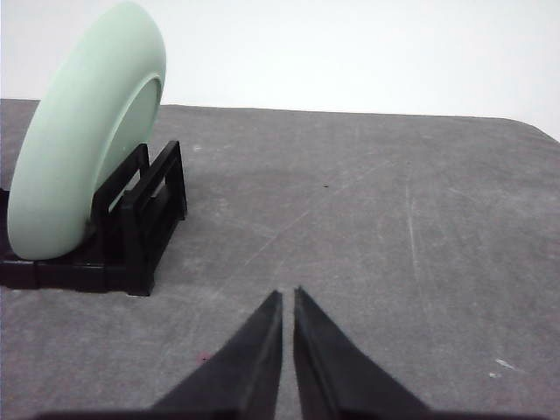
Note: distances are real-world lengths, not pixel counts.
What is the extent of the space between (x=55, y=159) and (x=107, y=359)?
0.410 feet

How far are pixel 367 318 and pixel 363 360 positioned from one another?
0.21 metres

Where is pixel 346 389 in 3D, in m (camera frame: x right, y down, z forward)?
(0.011, 0.033, 0.072)

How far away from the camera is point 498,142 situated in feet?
2.00

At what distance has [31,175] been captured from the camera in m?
0.21

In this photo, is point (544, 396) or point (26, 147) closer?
point (26, 147)

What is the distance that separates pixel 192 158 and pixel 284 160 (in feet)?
0.39

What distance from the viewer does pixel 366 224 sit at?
393 mm

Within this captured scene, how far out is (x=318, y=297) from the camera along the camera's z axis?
0.30 m

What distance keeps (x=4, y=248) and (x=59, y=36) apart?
0.47 metres

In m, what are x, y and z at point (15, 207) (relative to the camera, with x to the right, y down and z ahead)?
(-0.149, -0.001, 0.217)

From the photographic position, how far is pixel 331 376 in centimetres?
7.6

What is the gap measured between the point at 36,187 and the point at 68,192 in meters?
0.02

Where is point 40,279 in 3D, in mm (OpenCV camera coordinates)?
(-183, 52, 294)

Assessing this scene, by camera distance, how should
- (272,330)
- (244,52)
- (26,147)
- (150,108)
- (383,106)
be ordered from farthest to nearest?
(383,106) > (244,52) > (150,108) > (26,147) > (272,330)

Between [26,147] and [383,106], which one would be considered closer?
[26,147]

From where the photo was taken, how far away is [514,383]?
0.804 ft

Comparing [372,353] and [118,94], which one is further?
[372,353]

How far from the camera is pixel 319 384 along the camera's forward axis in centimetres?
7.6

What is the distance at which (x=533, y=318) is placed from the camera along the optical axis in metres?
0.29

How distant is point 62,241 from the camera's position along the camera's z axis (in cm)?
25.9

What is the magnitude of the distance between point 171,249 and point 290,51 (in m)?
0.45

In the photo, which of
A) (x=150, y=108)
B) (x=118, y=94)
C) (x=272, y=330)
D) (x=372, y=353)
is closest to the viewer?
(x=272, y=330)
